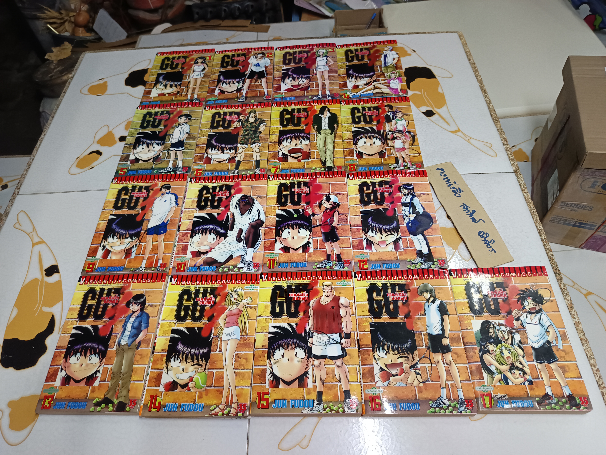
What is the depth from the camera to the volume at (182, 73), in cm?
84.6
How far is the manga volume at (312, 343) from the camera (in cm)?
52.9
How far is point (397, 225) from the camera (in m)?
0.616
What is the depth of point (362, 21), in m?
1.337
